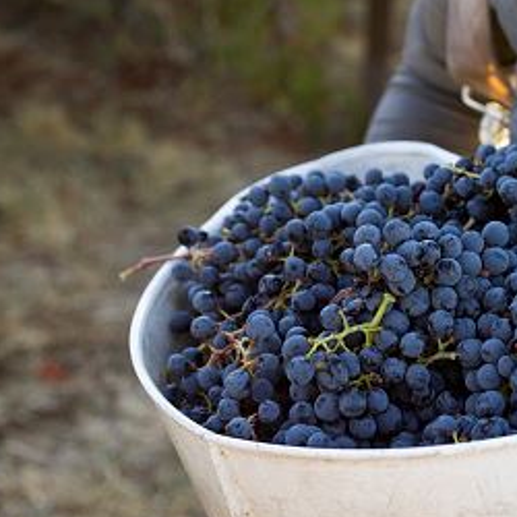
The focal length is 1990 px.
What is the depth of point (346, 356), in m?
1.066
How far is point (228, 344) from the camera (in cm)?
113.1
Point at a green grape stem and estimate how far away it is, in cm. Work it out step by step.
Location: (352, 329)
Edge pixels: (307, 354), (396, 300)
Span in the image = √((396 - 307)² + (354 - 300)²) = 104 px
Physical span ≈ 5.6 cm
Distance from the camera = focal length × physical span / span in the image = 1990 × 5.6 / 104 = 107.2 cm
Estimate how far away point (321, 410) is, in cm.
105.8
